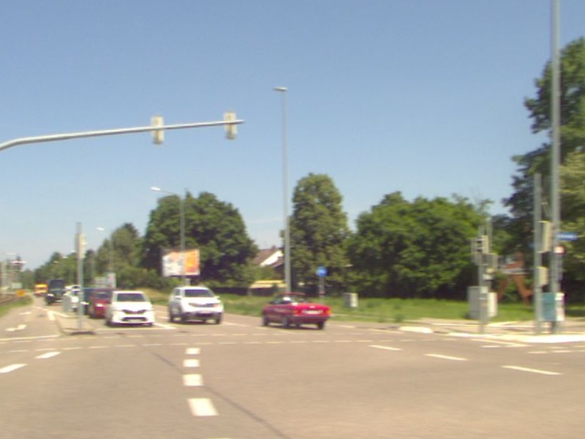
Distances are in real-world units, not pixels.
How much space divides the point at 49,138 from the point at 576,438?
18242mm

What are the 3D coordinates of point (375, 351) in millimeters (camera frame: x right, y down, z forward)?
(1977, 3071, 19012)

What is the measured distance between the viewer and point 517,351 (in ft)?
64.0

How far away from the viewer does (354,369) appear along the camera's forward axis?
14724 mm

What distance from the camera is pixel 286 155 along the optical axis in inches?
1757

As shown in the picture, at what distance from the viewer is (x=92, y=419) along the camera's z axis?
8.86 meters

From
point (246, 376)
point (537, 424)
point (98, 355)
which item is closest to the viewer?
point (537, 424)

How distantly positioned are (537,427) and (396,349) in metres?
11.0

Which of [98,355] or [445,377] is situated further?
[98,355]

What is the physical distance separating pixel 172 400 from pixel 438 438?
398cm

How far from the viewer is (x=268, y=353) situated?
18.4 meters

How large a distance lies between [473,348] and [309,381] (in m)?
8.87

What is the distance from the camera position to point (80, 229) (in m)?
26.3

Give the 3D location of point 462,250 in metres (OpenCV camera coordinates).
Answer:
(15.17, 2.87, 72.96)

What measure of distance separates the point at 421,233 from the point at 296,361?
63.1 m

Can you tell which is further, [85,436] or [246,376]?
[246,376]

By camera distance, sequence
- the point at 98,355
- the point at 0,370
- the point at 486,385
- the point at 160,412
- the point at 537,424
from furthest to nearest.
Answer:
the point at 98,355, the point at 0,370, the point at 486,385, the point at 160,412, the point at 537,424

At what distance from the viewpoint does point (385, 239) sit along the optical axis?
3068 inches

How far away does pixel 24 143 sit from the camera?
22435mm

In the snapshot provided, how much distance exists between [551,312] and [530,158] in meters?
45.3

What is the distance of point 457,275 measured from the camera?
76651 mm

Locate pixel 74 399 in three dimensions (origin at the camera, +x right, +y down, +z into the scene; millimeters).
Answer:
(-2996, 2365, 10446)

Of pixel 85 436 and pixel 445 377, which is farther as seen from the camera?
pixel 445 377
